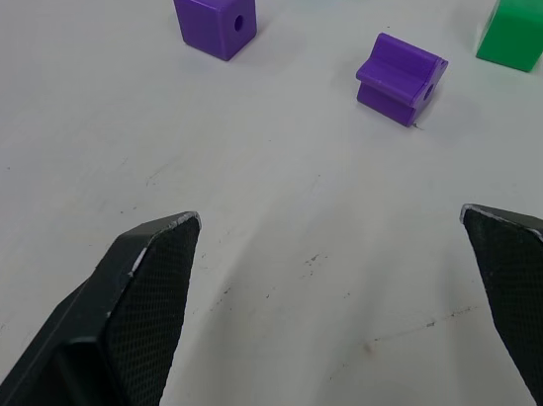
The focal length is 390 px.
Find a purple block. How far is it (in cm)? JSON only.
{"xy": [214, 3], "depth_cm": 18.6}
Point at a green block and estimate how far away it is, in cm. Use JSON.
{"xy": [524, 20], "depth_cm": 19.0}
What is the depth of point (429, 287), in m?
0.138
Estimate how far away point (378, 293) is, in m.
0.137
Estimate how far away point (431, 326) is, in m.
0.130
